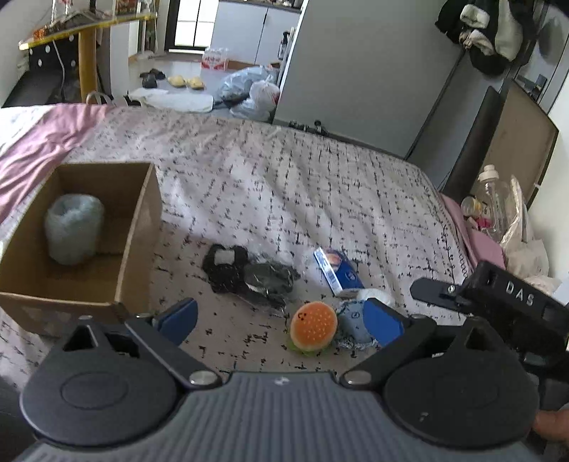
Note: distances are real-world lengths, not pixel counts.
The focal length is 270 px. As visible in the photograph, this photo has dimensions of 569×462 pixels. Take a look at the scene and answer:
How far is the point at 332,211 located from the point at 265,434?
42.6cm

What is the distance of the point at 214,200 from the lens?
403mm

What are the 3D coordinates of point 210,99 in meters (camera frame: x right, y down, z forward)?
(-0.473, -0.929, 1.562)

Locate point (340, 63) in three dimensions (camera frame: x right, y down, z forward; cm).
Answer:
(32.4, -94.1, 117.9)

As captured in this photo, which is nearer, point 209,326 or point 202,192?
point 209,326

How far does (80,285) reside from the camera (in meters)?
0.24

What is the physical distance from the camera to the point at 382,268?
1.262ft

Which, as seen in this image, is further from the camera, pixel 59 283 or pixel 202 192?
pixel 202 192

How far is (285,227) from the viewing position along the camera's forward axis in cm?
38.7

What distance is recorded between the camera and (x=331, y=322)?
0.27m

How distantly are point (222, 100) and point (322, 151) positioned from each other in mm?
1328

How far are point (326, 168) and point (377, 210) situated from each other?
0.14 metres

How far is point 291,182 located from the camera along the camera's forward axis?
46.9 cm

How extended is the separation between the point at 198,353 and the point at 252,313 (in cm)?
7.6

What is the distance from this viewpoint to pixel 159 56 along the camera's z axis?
222.4 cm

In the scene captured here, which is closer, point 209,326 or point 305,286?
point 209,326

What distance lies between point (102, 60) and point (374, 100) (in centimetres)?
166.2

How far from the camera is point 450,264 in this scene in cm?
41.8

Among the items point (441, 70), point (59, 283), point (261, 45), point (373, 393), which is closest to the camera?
point (373, 393)

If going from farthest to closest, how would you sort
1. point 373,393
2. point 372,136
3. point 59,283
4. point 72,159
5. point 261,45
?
point 261,45, point 372,136, point 72,159, point 59,283, point 373,393

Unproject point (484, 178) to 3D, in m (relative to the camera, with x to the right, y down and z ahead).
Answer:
(0.568, -0.165, 0.561)

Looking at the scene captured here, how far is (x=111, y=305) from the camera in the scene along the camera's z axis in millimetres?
157

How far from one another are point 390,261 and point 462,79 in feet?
4.46
